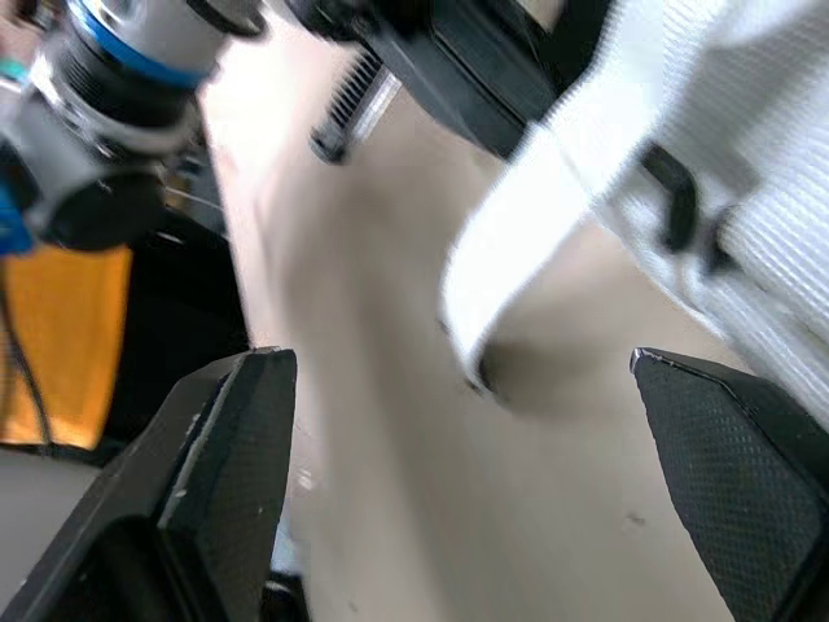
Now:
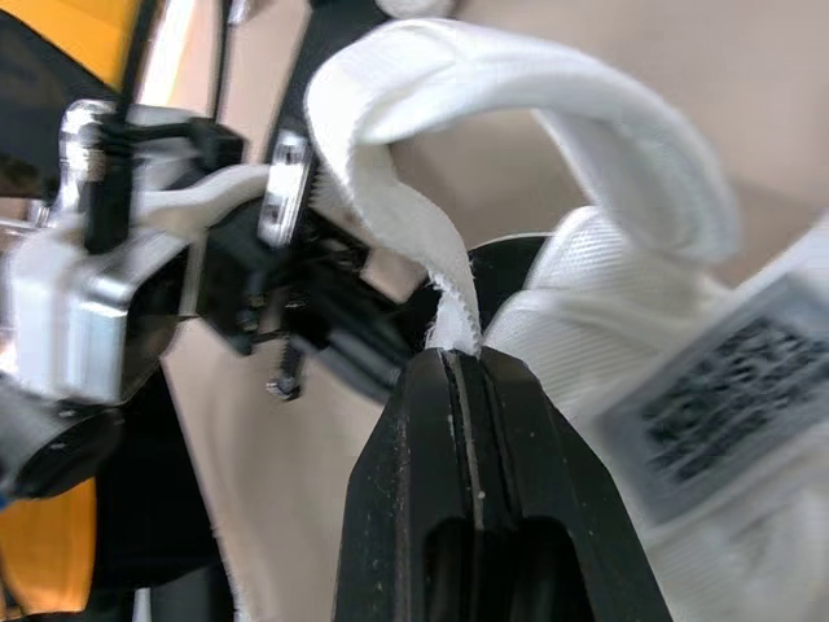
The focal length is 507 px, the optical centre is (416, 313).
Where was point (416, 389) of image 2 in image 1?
on the gripper
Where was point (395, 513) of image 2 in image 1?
on the gripper
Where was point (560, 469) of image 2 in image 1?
on the gripper
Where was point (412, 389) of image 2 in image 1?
on the gripper
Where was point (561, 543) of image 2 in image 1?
on the gripper
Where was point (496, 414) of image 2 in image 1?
on the gripper
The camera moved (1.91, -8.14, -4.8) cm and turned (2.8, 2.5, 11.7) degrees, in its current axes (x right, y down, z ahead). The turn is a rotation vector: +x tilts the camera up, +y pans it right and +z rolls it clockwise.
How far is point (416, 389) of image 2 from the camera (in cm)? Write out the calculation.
Same point in image 1: it moves with the camera, so can't triangulate
Estimated depth ≈ 7.3 cm
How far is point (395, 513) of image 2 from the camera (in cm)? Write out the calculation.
Same point in image 1: it moves with the camera, so can't triangulate
Estimated depth ≈ 5.8 cm
